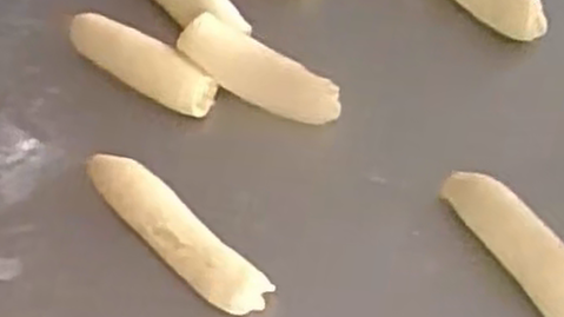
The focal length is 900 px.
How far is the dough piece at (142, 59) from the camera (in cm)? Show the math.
Edge pixels: (70, 22), (214, 103)
Real span ≈ 10.6 cm
Apparent span = √((214 - 70)² + (103 - 22)²) = 165 px
Depth = focal length × real span / apparent span = 900 × 10.6 / 165 = 57.8 cm
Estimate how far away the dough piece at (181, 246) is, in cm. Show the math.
Edge pixels: (92, 157), (259, 311)
Real span ≈ 13.2 cm
Apparent span = √((259 - 92)² + (311 - 157)²) = 227 px
Depth = focal length × real span / apparent span = 900 × 13.2 / 227 = 52.3 cm
